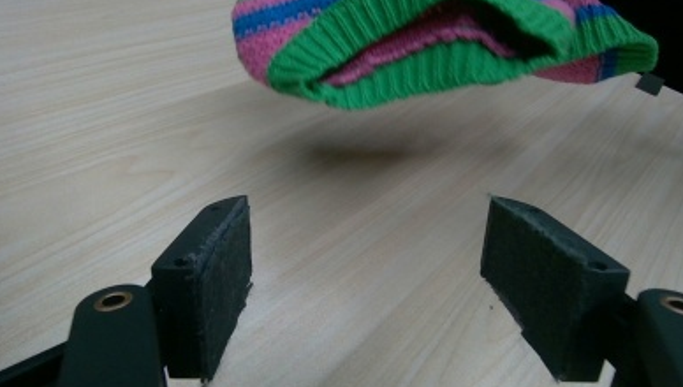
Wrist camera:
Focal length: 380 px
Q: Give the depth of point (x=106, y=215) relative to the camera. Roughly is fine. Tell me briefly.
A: Close to 18 cm.
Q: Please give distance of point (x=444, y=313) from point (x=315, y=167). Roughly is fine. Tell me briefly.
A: About 11 cm apart.
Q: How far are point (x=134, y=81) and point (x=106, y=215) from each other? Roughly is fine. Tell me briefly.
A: Roughly 11 cm.
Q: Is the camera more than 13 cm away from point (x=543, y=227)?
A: no
